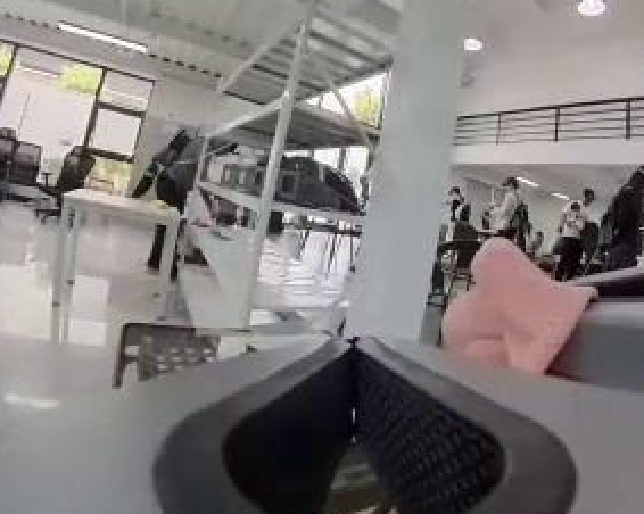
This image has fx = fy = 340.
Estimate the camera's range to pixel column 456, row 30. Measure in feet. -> Roughly 3.9 ft
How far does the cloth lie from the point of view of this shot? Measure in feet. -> Roughly 0.4 ft
